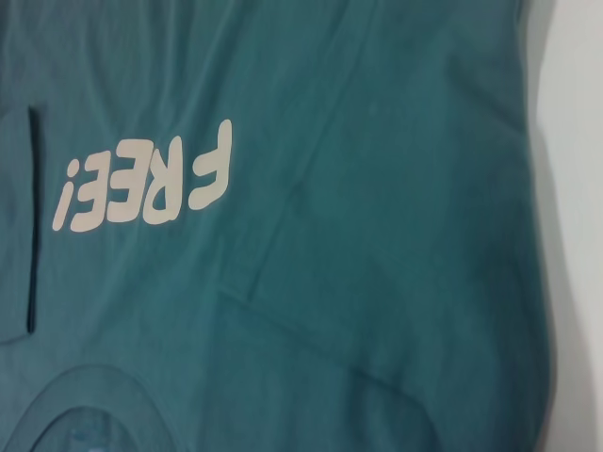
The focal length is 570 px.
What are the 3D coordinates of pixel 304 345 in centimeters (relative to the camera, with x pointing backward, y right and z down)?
(-24.8, -0.1, 5.0)

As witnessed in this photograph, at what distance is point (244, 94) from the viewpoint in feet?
1.033

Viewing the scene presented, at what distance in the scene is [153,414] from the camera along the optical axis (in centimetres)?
29.7

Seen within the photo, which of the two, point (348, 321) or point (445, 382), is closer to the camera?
point (445, 382)

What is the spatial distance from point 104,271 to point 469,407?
241 mm

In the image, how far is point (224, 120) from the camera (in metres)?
0.320

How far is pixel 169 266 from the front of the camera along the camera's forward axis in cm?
31.8

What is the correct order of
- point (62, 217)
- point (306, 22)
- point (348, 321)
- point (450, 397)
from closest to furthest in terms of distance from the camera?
point (450, 397), point (348, 321), point (306, 22), point (62, 217)

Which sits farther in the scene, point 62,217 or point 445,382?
point 62,217

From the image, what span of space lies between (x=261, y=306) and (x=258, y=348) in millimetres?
19

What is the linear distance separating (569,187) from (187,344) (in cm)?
19.3

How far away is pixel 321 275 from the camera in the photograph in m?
0.252

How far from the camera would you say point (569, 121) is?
8.38 inches

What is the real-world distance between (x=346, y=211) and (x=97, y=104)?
245 mm

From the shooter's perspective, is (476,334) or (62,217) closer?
(476,334)

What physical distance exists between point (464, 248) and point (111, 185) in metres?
0.246

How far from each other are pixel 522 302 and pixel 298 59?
167 millimetres

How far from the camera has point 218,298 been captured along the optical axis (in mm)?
288

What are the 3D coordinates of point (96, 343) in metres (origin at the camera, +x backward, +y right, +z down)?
(-0.340, -0.124, 0.067)

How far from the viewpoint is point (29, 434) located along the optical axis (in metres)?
0.359

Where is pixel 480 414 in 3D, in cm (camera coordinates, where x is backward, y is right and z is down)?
(-19.8, 6.0, 6.4)

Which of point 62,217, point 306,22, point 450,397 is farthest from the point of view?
point 62,217

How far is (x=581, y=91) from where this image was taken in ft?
0.696
